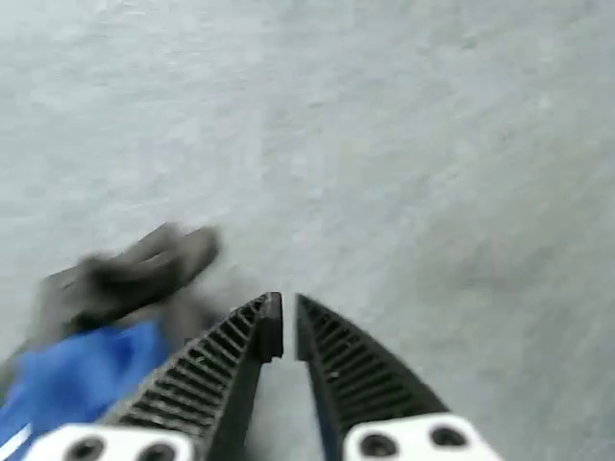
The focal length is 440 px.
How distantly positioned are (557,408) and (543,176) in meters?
0.123

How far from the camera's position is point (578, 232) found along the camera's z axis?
238 millimetres

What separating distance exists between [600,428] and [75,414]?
244mm

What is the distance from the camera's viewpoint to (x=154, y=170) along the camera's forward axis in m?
0.277

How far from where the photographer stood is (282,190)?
0.865 ft

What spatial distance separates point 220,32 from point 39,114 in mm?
135

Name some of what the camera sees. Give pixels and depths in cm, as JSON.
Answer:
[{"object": "dark shirt", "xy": [130, 270], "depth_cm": 22.8}, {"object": "crumpled blue shirt", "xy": [87, 376], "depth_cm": 19.4}]

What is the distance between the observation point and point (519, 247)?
23.9 cm

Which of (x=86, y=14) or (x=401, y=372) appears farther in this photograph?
(x=86, y=14)

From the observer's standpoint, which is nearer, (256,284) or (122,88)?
(256,284)

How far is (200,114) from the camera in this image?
28.6 centimetres

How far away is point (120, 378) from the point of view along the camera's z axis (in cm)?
19.7

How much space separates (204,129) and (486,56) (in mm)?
184

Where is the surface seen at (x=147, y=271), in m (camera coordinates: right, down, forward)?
(-0.080, 0.024, 0.235)

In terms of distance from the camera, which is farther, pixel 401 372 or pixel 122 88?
pixel 122 88

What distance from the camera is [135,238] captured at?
0.871 feet

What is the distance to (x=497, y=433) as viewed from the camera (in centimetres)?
21.5

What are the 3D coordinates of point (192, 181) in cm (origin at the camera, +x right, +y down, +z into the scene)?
(-6.5, -2.8, 27.2)
